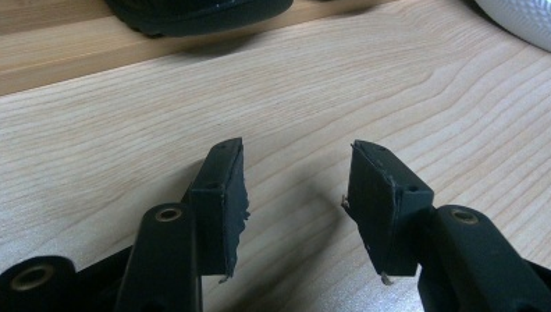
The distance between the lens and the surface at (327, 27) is 17.0 centimetres.
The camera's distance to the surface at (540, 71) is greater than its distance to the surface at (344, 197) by 6.7 centimetres.
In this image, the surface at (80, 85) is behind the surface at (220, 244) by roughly 5.0 centimetres.
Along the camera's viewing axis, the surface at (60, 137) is 10.8 centimetres out.
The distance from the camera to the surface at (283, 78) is 14.3 centimetres.
